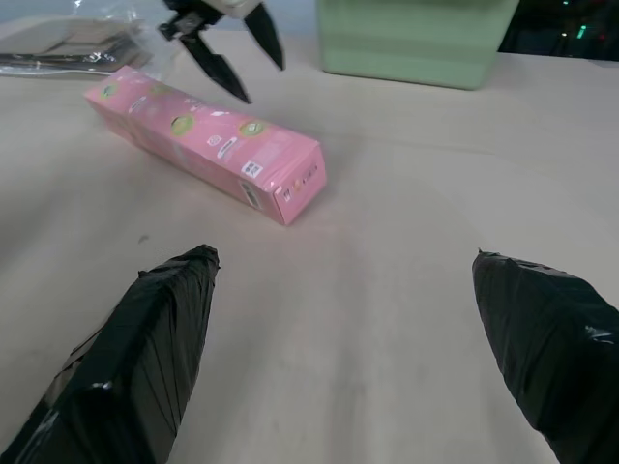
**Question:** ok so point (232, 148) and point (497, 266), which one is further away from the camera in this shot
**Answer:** Point (232, 148)

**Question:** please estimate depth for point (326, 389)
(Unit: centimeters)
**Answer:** 20.4 centimeters

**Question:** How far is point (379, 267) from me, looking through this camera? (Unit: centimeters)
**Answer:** 27.0 centimeters

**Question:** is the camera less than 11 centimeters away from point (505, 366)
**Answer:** Yep

